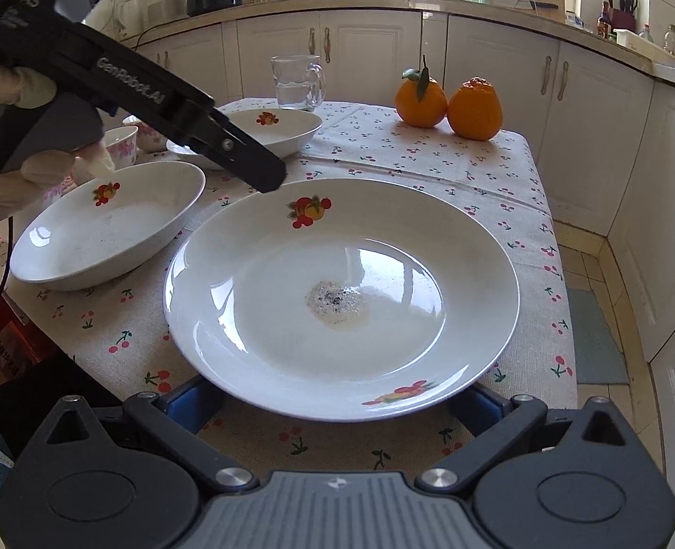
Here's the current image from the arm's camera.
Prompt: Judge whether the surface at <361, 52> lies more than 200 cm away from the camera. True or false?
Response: False.

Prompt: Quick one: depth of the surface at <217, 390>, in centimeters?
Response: 11.9

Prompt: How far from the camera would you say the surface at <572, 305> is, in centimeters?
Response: 94.8

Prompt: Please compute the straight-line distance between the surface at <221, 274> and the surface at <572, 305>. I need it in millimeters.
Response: 1125

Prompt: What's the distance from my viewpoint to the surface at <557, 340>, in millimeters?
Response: 172

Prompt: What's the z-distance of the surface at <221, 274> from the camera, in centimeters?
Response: 19.6

